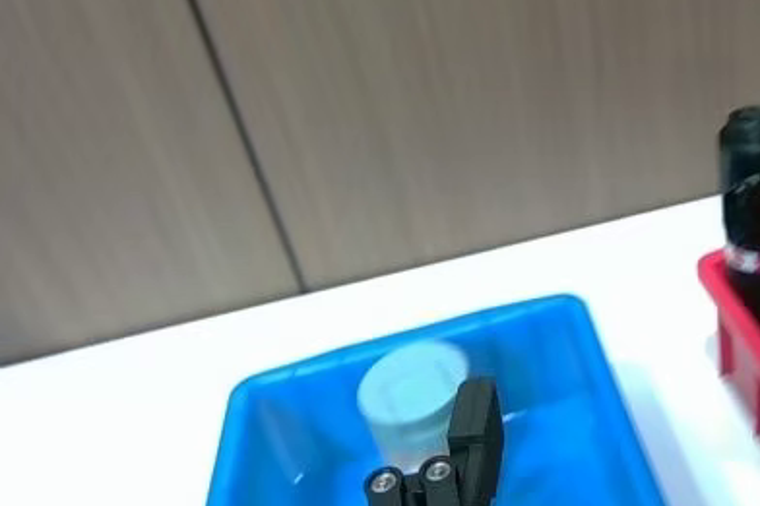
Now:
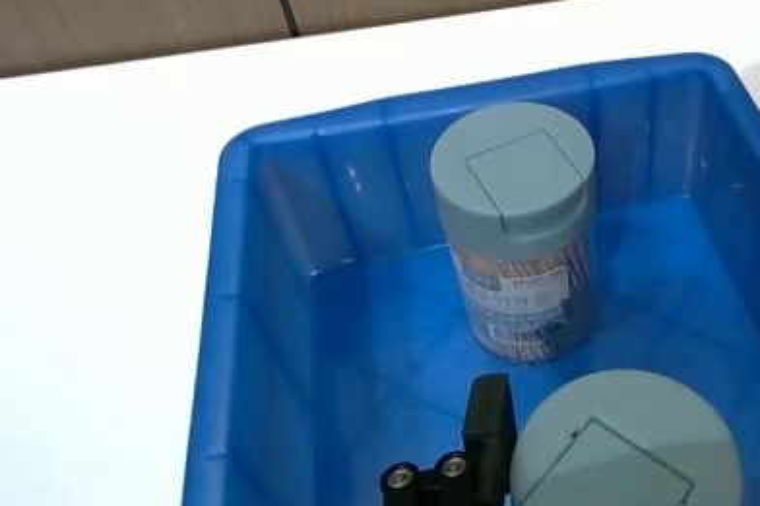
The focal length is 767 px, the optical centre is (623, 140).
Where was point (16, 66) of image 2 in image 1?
[96, 336]
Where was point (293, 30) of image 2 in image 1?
[302, 288]
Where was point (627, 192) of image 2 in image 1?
[528, 399]
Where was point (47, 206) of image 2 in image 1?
[111, 443]
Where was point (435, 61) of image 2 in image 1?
[404, 305]
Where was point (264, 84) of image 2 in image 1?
[275, 334]
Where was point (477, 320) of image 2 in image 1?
hidden
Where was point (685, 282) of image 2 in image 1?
[567, 465]
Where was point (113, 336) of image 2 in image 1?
out of view
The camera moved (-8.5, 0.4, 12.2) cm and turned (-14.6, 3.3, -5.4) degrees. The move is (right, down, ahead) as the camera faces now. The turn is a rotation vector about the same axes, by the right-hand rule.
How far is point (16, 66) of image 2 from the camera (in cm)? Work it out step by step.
Same point in image 1: (96, 336)
Lens distortion: too large to triangulate
Depth ~ 37.8 cm
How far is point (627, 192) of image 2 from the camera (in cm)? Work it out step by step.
Same point in image 1: (528, 399)
Lens distortion: small
With the camera's turn undone = (528, 399) rotated by (14.6, -3.3, 5.4) degrees = (474, 184)
Shift in x = 474 - 627 = -153 px
Pixels from centre = 474 - 623 = -149 px
Depth = (focal length * move right - pixels from centre * move ahead) / shift = (767 * (-8.5) - (-149) * 12.2) / (-153) = (-6519.5 - (-1817.8)) / (-153) = -4701.7 / (-153) = 30.7 cm
